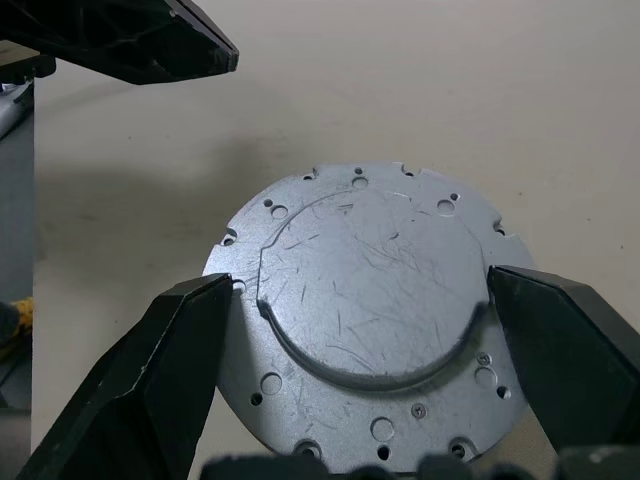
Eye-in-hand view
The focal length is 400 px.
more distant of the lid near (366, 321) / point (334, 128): point (334, 128)
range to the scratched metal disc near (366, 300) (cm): 9
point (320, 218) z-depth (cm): 11
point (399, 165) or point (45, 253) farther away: point (45, 253)
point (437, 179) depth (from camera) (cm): 11
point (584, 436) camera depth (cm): 7
